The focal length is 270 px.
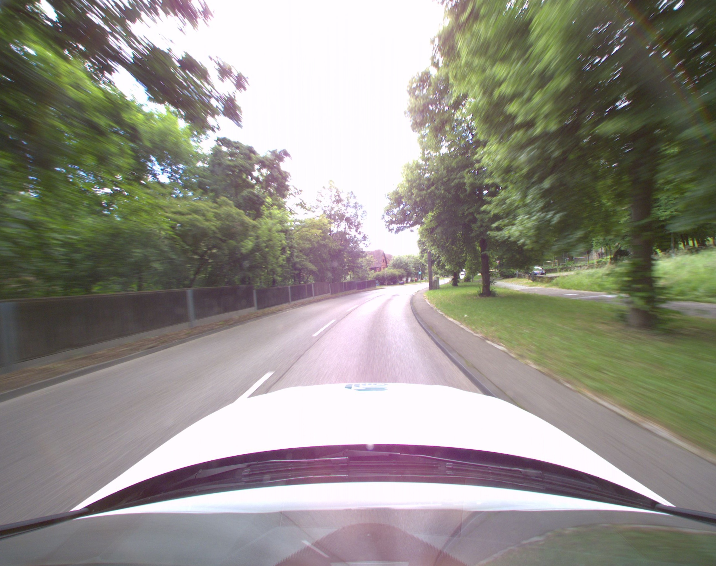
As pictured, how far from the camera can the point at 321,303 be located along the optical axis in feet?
61.3

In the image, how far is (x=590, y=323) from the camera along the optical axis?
6237 mm

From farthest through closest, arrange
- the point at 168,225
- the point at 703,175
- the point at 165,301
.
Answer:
the point at 168,225 → the point at 165,301 → the point at 703,175

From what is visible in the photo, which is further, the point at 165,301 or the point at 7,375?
the point at 165,301

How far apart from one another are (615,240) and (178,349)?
10029 mm

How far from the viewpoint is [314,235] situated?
22.2m

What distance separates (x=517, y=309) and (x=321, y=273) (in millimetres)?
18036

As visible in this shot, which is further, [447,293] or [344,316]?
[447,293]

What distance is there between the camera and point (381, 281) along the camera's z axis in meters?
64.5

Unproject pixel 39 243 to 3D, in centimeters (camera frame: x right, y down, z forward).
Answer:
(-798, -94, 662)

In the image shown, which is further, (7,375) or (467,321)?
(467,321)

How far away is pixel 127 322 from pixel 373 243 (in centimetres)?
2680

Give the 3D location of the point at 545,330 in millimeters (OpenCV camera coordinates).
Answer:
(4010, 1069, 5875)

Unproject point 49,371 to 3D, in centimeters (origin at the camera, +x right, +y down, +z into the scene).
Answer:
(-509, 144, 435)

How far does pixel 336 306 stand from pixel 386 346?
10.5m

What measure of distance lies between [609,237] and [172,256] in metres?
11.7

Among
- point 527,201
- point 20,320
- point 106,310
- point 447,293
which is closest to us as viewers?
point 20,320

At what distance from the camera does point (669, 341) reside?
4.60 metres

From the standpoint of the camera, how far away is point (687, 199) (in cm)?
371

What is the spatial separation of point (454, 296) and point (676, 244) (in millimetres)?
11316

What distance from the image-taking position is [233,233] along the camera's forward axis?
35.0 feet

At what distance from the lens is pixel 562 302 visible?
34.0 feet

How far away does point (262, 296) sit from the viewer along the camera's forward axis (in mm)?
12731
